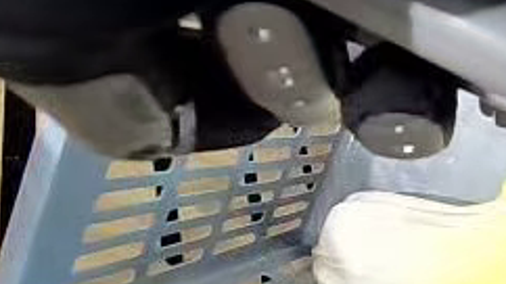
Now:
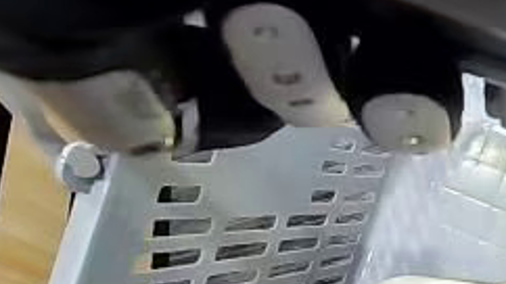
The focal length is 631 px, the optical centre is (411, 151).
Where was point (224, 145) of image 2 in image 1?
on the gripper
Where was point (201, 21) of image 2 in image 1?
on the gripper
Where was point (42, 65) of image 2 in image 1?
on the gripper
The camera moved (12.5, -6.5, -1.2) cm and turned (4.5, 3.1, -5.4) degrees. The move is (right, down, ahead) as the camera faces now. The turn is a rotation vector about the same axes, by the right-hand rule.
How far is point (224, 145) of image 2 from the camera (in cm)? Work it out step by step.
Same point in image 1: it moves with the camera, so can't triangulate
Estimated depth ~ 10.5 cm
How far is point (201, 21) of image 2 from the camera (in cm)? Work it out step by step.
Same point in image 1: it moves with the camera, so can't triangulate
Estimated depth ~ 8.8 cm
